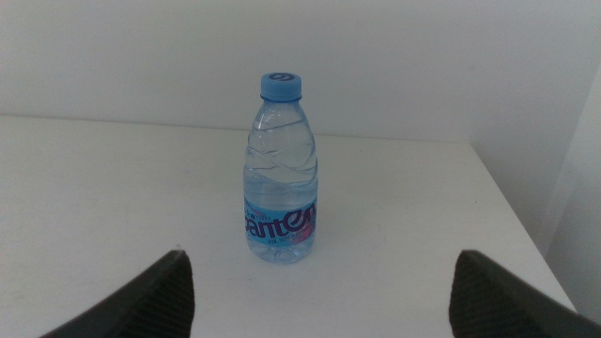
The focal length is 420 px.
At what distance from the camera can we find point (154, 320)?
0.092m

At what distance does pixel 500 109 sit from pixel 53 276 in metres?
0.582

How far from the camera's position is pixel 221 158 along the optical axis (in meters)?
0.568

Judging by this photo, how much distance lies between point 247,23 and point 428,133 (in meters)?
0.307

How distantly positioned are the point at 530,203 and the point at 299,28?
0.453 meters

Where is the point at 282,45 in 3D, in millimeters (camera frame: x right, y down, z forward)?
(-17, -174, 588)

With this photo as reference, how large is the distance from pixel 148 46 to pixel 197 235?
321mm

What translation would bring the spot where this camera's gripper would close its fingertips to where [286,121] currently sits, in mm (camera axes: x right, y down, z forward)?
(-13, -71, 209)

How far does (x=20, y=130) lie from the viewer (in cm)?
62.1

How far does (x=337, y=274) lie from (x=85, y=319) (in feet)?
1.020

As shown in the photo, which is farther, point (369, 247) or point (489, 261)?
point (369, 247)

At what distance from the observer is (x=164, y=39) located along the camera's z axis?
1.951 ft

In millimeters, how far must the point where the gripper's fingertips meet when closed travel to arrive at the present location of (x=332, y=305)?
237

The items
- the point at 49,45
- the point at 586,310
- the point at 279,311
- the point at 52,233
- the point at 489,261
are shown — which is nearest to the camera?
the point at 489,261

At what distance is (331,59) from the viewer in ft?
1.941

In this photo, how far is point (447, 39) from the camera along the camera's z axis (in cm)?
56.8

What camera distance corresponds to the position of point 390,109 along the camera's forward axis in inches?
24.44

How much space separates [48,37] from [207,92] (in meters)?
0.234

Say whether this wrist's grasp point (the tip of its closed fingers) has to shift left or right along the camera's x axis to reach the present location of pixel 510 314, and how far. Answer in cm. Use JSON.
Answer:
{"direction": "right", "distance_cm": 3.8}

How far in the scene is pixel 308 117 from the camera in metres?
0.636

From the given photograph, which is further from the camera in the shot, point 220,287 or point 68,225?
point 68,225

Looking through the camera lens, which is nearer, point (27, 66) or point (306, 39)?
point (306, 39)

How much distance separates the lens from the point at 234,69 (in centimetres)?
60.8

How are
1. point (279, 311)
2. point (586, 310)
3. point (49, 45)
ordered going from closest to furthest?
point (279, 311) < point (586, 310) < point (49, 45)

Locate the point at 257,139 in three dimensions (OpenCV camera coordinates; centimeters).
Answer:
(-2.9, -2.5, 33.7)

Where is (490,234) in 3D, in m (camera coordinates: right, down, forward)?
(0.203, 0.065, 0.440)

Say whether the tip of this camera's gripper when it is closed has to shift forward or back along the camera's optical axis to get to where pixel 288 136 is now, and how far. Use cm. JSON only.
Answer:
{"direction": "forward", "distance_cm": 21.3}
